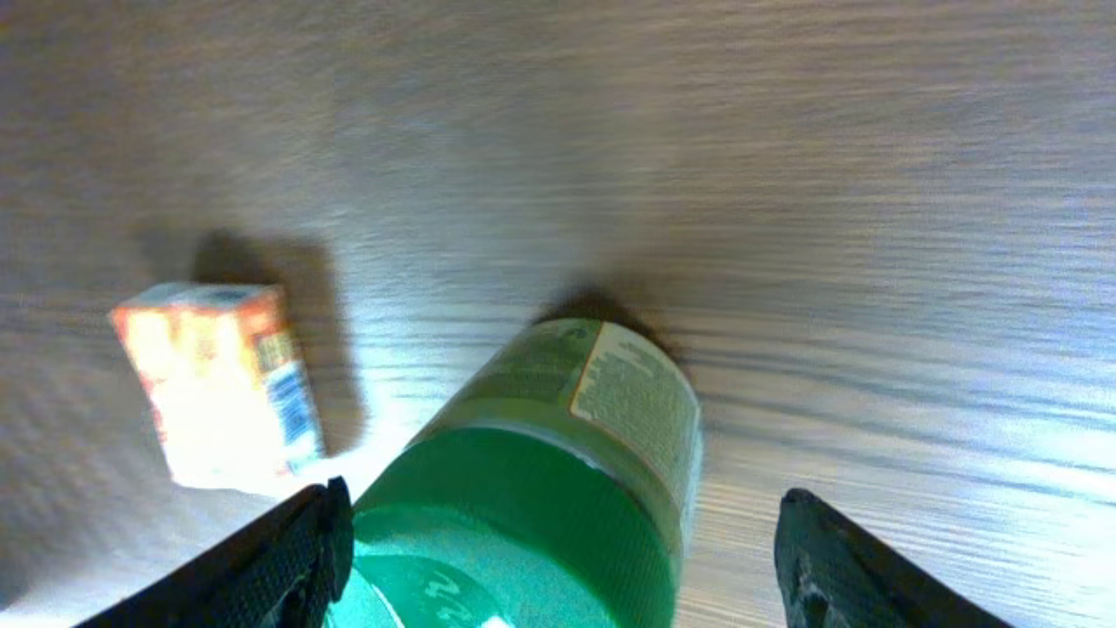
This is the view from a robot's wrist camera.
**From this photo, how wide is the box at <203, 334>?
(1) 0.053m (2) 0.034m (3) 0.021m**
(1)

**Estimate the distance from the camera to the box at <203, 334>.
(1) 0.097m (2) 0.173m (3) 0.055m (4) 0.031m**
(2)

